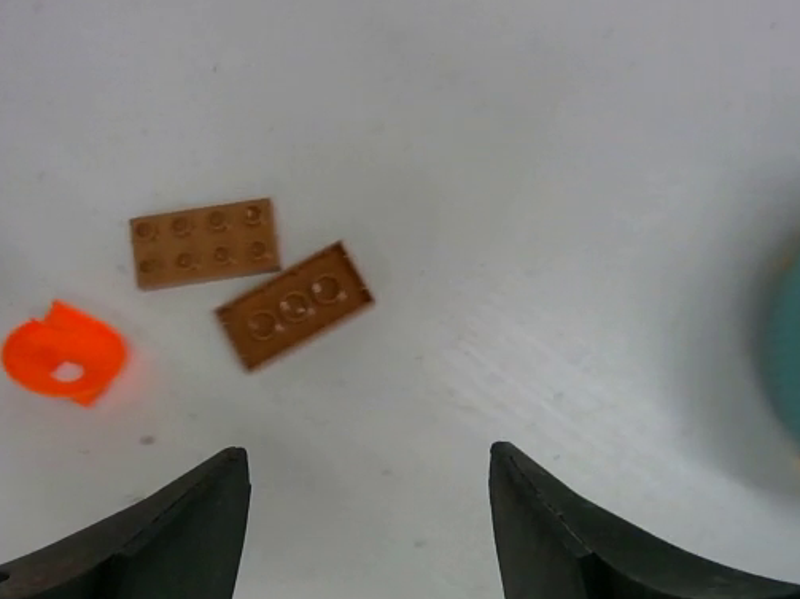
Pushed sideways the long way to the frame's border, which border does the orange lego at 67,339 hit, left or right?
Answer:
right
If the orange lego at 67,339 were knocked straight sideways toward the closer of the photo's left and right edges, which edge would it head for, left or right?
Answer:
left
